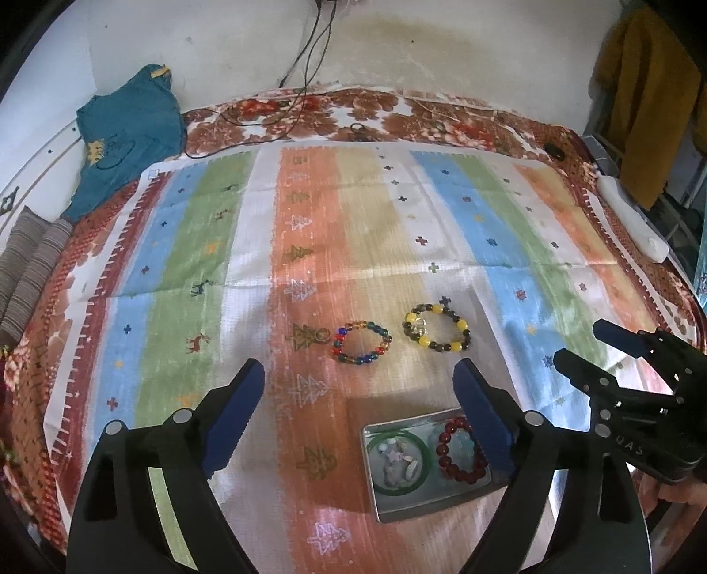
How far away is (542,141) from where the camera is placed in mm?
743

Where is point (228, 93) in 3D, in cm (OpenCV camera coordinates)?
(-45.2, -68.8, 67.8)

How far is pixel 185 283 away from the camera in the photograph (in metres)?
0.337

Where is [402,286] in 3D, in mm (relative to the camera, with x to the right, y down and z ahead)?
(61, -6, 367)

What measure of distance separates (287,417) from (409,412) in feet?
0.430

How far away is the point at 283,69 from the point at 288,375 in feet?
3.027

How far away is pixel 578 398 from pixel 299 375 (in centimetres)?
39.1

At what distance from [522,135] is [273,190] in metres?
0.892

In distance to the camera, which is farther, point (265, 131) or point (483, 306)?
point (265, 131)

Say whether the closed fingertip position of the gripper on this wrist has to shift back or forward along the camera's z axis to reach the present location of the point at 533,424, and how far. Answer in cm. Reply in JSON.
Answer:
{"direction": "back", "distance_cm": 6.5}

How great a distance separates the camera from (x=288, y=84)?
2.296ft

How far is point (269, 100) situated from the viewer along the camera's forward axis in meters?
0.701

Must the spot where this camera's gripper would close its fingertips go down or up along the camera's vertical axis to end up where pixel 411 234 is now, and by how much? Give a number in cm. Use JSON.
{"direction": "up", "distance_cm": 12.6}

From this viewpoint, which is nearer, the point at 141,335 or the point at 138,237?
the point at 141,335

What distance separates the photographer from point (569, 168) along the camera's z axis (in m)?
0.696

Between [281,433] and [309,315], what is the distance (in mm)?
148

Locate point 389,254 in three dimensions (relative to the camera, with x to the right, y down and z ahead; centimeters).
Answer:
(4.7, -5.4, 39.6)

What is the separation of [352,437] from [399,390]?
0.075 metres

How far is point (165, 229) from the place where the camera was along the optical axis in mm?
403

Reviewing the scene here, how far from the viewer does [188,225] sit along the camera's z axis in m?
0.409

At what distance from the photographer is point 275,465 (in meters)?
0.218

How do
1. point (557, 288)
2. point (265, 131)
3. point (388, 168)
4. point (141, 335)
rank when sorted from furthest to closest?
point (265, 131) → point (388, 168) → point (557, 288) → point (141, 335)

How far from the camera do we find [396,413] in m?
0.272

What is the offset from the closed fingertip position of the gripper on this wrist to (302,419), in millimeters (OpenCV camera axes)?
(-56, 97, 122)

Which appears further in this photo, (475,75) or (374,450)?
(475,75)

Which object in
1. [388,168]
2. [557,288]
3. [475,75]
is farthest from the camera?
[475,75]

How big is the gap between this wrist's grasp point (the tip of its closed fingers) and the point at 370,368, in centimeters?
17.8
